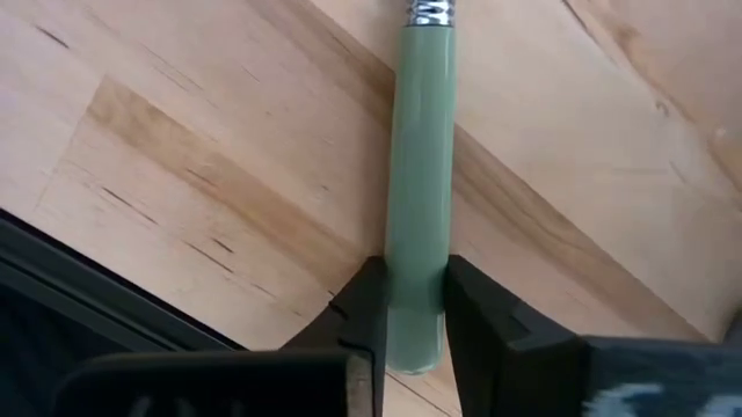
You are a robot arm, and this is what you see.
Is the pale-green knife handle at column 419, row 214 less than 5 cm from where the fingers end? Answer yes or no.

Yes.

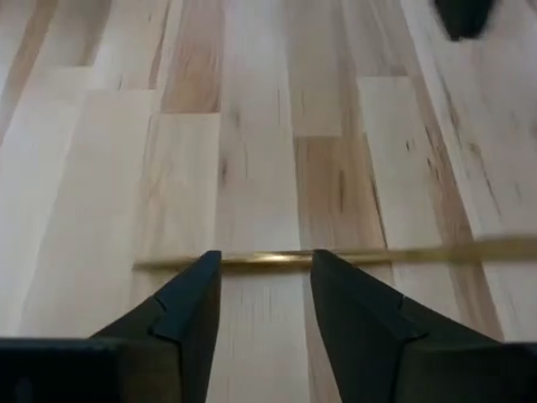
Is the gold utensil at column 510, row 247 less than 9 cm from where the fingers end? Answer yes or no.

No.

